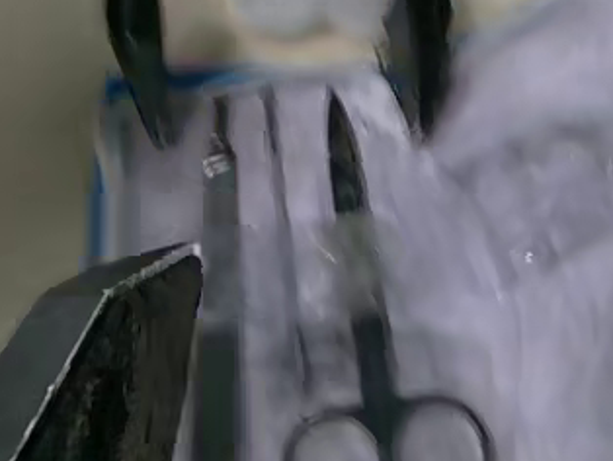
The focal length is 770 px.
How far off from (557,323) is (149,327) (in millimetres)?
115

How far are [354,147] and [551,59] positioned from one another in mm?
68

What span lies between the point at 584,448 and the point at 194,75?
0.151m

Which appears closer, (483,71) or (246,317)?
(246,317)

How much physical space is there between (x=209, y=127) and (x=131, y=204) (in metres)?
0.034

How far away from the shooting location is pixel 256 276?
18.4cm

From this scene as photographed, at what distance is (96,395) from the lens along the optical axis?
0.070m

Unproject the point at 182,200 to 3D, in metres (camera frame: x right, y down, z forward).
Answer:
(-0.031, -0.008, 0.200)

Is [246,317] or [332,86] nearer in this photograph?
[246,317]

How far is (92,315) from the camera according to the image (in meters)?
0.072

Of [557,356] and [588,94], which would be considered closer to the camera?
[557,356]

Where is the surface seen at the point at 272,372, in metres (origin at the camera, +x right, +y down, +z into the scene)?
(-0.007, 0.031, 0.168)

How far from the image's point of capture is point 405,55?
0.228 metres

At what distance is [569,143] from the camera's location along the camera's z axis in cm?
20.4

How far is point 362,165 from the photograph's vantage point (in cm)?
21.1

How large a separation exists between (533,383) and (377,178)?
0.071 m

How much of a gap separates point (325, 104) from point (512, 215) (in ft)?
0.226

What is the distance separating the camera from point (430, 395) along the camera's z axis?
16.5cm

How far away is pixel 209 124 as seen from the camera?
0.219 metres

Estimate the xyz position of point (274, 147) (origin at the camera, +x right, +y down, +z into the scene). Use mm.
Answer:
(-9, -23, 215)

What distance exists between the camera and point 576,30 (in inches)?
9.32
